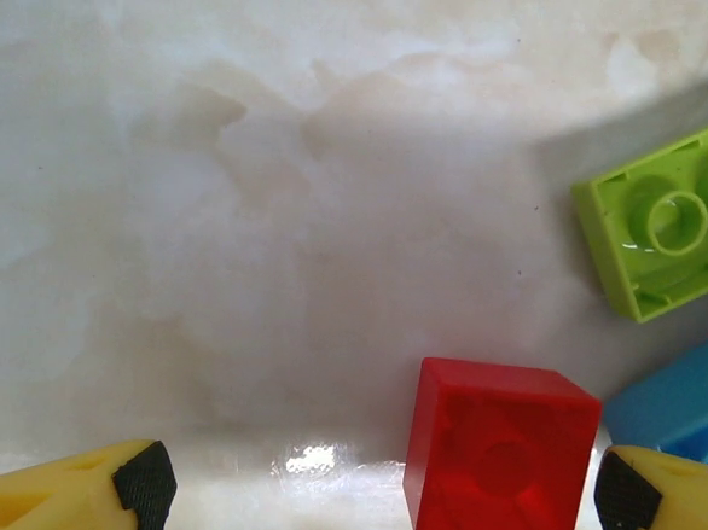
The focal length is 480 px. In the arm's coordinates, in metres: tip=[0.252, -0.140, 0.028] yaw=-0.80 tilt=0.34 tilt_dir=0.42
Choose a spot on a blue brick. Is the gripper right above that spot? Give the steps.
Blue brick: at (701, 399)
Spot straight below the gripper: (373, 430)
Offset right in the image ~ 0.063 m
Offset up in the image ~ 0.013 m
Image right, in the arm's axes = (cos(yaw), sin(yaw)) = (cos(-0.80), sin(-0.80)) = (0.697, -0.717)
Image up, in the arm's axes = (-sin(yaw), cos(yaw)) = (0.717, 0.697)
Move = offset right * image right + offset up * image up = 0.063 * (0.697, -0.717) + 0.013 * (0.717, 0.697) = (0.053, -0.036) m
Target = tip + move = (0.252, -0.140) + (0.053, -0.036) = (0.305, -0.176) m
Distance to move = sqrt(0.053**2 + (-0.036)**2) = 0.064 m
Lined up (within 0.02 m)? 0.064 >= 0.02, so no
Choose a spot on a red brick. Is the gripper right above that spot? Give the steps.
Red brick: at (502, 453)
Spot straight below the gripper: (373, 430)
Offset right in the image ~ 0.023 m
Offset up in the image ~ 0.002 m
Image right, in the arm's axes = (cos(yaw), sin(yaw)) = (cos(-0.80), sin(-0.80)) = (0.697, -0.717)
Image up, in the arm's axes = (-sin(yaw), cos(yaw)) = (0.717, 0.697)
Move = offset right * image right + offset up * image up = 0.023 * (0.697, -0.717) + 0.002 * (0.717, 0.697) = (0.017, -0.015) m
Target = tip + move = (0.252, -0.140) + (0.017, -0.015) = (0.269, -0.155) m
Distance to move = sqrt(0.017**2 + (-0.015)**2) = 0.023 m
Lined up (within 0.02 m)? 0.023 >= 0.02, so no
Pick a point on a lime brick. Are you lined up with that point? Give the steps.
Lime brick: at (683, 223)
Spot straight below the gripper: (373, 430)
Offset right in the image ~ 0.064 m
Offset up in the image ~ 0.048 m
Image right, in the arm's axes = (cos(yaw), sin(yaw)) = (cos(-0.80), sin(-0.80)) = (0.697, -0.717)
Image up, in the arm's axes = (-sin(yaw), cos(yaw)) = (0.717, 0.697)
Move = offset right * image right + offset up * image up = 0.064 * (0.697, -0.717) + 0.048 * (0.717, 0.697) = (0.079, -0.012) m
Target = tip + move = (0.252, -0.140) + (0.079, -0.012) = (0.331, -0.152) m
Distance to move = sqrt(0.079**2 + (-0.012)**2) = 0.080 m
Lined up (within 0.02 m)? 0.080 >= 0.02, so no
